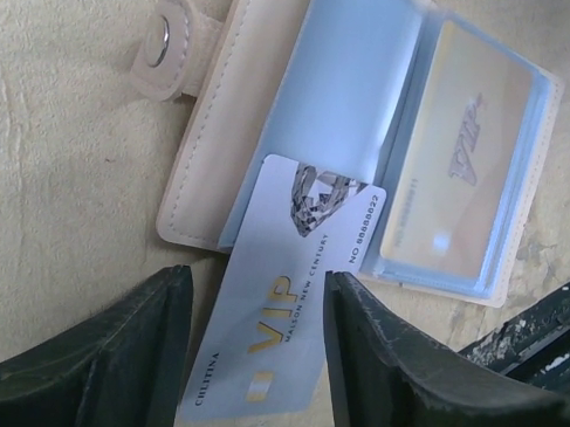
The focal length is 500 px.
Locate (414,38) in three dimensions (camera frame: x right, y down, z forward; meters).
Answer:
(0.045, -0.060, 0.171)

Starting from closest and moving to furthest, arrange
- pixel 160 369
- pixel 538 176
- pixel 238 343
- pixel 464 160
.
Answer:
pixel 160 369, pixel 238 343, pixel 464 160, pixel 538 176

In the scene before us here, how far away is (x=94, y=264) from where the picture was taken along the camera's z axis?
0.140 metres

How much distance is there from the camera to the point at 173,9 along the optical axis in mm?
131

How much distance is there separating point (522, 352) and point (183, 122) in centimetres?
20.5

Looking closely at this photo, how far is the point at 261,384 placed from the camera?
171 mm

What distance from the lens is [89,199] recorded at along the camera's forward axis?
13.6cm

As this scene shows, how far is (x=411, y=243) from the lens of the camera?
17.8 centimetres

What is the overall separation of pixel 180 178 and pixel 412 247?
3.39 inches

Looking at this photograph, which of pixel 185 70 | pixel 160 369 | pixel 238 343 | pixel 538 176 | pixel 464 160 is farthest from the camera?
pixel 538 176

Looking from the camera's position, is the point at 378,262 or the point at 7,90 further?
the point at 378,262

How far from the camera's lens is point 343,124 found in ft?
0.525

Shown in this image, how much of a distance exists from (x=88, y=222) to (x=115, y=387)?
6.6cm

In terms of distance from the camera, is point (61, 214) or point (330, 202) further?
point (330, 202)

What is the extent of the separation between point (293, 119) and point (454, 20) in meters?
0.076

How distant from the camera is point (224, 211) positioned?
0.151m

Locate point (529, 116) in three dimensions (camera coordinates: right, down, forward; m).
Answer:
(0.100, -0.040, 0.204)

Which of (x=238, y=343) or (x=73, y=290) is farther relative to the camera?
(x=238, y=343)

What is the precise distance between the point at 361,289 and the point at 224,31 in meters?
0.078

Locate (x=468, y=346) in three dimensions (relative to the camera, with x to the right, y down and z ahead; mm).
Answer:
(83, 60, 229)

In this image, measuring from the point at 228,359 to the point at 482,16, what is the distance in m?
0.163

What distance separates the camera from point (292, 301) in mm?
166

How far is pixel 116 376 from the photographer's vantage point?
3.26 inches
